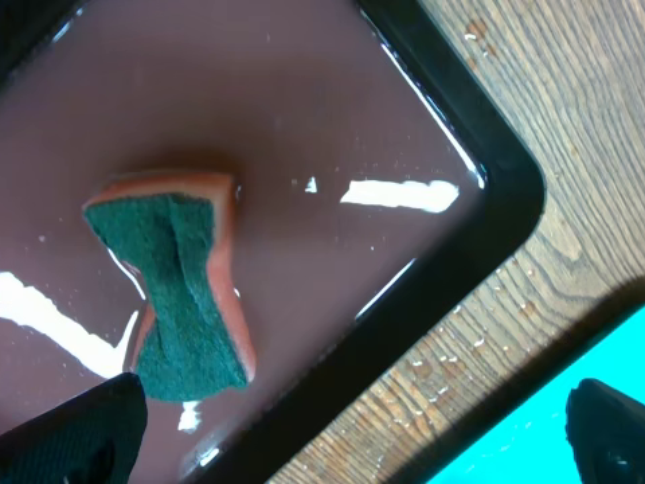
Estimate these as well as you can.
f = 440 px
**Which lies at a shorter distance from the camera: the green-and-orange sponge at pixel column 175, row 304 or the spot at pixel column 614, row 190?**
the green-and-orange sponge at pixel column 175, row 304

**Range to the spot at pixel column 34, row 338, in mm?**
199 millimeters

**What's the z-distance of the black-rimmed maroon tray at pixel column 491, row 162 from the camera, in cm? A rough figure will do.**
19 centimeters

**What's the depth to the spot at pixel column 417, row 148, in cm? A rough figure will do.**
19 centimeters

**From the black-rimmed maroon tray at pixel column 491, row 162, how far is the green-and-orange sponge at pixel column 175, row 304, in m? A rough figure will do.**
0.15 meters

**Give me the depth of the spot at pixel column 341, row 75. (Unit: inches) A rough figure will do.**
7 inches

